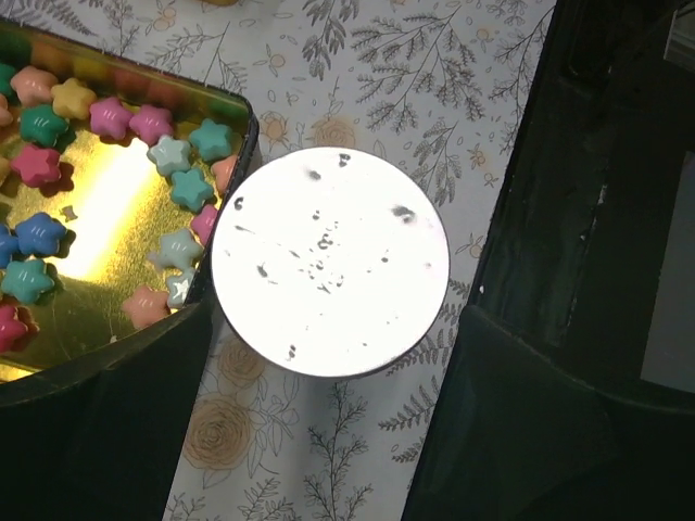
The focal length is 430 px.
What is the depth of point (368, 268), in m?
0.152
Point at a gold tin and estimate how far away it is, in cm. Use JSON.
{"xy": [114, 190], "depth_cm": 24.3}
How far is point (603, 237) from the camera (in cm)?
28.6
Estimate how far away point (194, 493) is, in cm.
22.4
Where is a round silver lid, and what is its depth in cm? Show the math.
Location: (331, 249)
Opposite edges: (212, 262), (449, 262)
Apparent size = 449 - 212 = 237 px
True size ≈ 8.2 cm
Distance = focal length · true size / apparent size = 430 · 8.2 / 237 = 14.9 cm
